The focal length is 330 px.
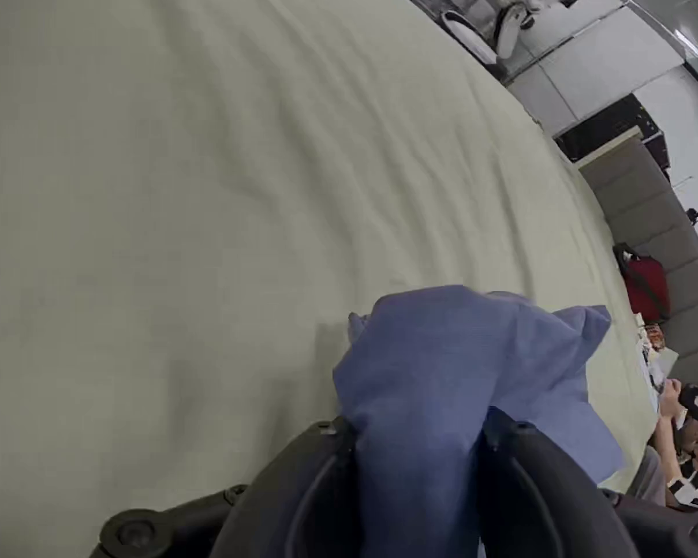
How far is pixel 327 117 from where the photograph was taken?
9.33 inches

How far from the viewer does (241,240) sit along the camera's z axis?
0.160 metres

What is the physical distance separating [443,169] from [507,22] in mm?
2543

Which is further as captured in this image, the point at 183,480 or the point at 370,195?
the point at 370,195

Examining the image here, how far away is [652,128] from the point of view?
8.448 ft

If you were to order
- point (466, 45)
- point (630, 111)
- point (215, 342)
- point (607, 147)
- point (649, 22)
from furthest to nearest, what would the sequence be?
1. point (649, 22)
2. point (630, 111)
3. point (466, 45)
4. point (607, 147)
5. point (215, 342)

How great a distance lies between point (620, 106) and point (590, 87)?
1867 millimetres

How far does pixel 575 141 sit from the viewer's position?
3454 mm

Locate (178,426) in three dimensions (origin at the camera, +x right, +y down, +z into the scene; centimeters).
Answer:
(-6.9, 5.6, 11.2)

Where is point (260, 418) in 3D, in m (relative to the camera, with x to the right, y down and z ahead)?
(-0.040, 0.059, 0.131)

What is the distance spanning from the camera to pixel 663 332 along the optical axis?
79.4cm

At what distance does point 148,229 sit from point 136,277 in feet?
0.077

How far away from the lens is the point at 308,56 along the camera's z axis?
10.15 inches

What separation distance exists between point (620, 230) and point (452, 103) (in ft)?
3.598

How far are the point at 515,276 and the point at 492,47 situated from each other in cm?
267.1

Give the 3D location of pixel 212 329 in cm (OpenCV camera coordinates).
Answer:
(-6.0, 2.2, 13.6)

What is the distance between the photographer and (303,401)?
145 mm

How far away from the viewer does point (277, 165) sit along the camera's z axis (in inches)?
7.53

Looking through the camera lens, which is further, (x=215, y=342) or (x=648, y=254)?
(x=648, y=254)

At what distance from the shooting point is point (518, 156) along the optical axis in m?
0.549

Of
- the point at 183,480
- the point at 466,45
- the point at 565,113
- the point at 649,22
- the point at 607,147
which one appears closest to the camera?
the point at 183,480

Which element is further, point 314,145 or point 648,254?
point 648,254

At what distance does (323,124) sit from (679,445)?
147.3cm
